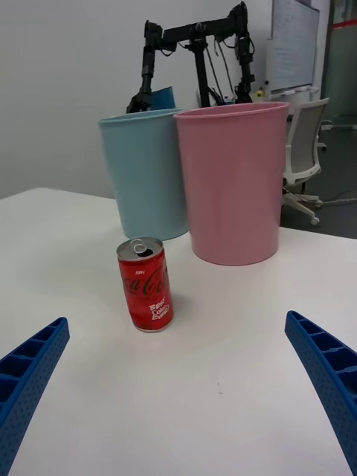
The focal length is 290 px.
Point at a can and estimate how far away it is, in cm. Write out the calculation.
Location: (145, 294)
Endpoints: (138, 238), (152, 331)
Size in pixels = √((152 - 138)² + (331 - 238)²) = 94 px
Real size ≈ 11.1 cm
Distance from the camera = focal length · real size / size in pixels = 290 · 11.1 / 94 = 34.2 cm
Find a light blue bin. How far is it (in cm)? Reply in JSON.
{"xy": [145, 173], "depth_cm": 49.8}
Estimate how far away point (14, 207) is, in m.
0.847
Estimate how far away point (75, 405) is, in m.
0.274
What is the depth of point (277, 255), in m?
0.469
